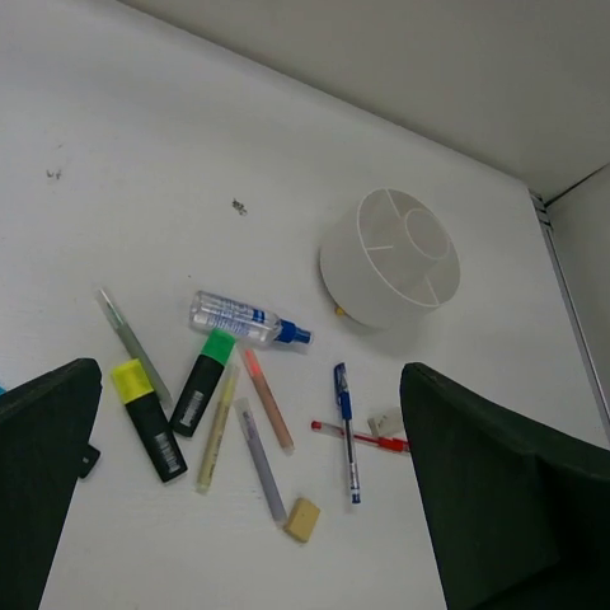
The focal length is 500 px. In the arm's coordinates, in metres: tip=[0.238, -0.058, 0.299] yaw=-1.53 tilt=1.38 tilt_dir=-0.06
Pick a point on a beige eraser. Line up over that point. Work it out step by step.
Beige eraser: pixel (303, 517)
Where the gripper would land: (75, 485)
Offset right in the image: about 0.199 m
Offset up in the image: about -0.014 m
Image right, in the arm's axes = (cos(yaw), sin(yaw)) = (cos(-1.53), sin(-1.53)) = (0.041, -0.999)
Image up, in the arm's axes = (-sin(yaw), cos(yaw)) = (0.999, 0.041)
Move = offset right * image right + offset up * image up = 0.199 * (0.041, -0.999) + (-0.014) * (0.999, 0.041) = (-0.006, -0.199) m
Target = tip + move = (0.238, -0.058) + (-0.006, -0.199) = (0.232, -0.257) m
Distance to move = sqrt((-0.006)^2 + (-0.199)^2) = 0.199 m
Already lined up (within 0.02 m)? 0.199 >= 0.02, so no
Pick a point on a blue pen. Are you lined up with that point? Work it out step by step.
Blue pen: pixel (339, 374)
Where the gripper would land: (75, 485)
Offset right in the image: about 0.250 m
Offset up in the image: about 0.132 m
Image right, in the arm's axes = (cos(yaw), sin(yaw)) = (cos(-1.53), sin(-1.53)) = (0.041, -0.999)
Image up, in the arm's axes = (-sin(yaw), cos(yaw)) = (0.999, 0.041)
Move = offset right * image right + offset up * image up = 0.250 * (0.041, -0.999) + 0.132 * (0.999, 0.041) = (0.142, -0.244) m
Target = tip + move = (0.238, -0.058) + (0.142, -0.244) = (0.380, -0.302) m
Distance to move = sqrt(0.142^2 + (-0.244)^2) = 0.282 m
Lined up (within 0.02 m)? 0.282 >= 0.02, so no
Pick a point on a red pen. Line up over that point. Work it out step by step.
Red pen: pixel (395, 445)
Where the gripper would land: (75, 485)
Offset right in the image: about 0.319 m
Offset up in the image: about 0.063 m
Image right, in the arm's axes = (cos(yaw), sin(yaw)) = (cos(-1.53), sin(-1.53)) = (0.041, -0.999)
Image up, in the arm's axes = (-sin(yaw), cos(yaw)) = (0.999, 0.041)
Move = offset right * image right + offset up * image up = 0.319 * (0.041, -0.999) + 0.063 * (0.999, 0.041) = (0.076, -0.316) m
Target = tip + move = (0.238, -0.058) + (0.076, -0.316) = (0.314, -0.374) m
Distance to move = sqrt(0.076^2 + (-0.316)^2) = 0.325 m
Already lined up (within 0.02 m)? 0.325 >= 0.02, so no
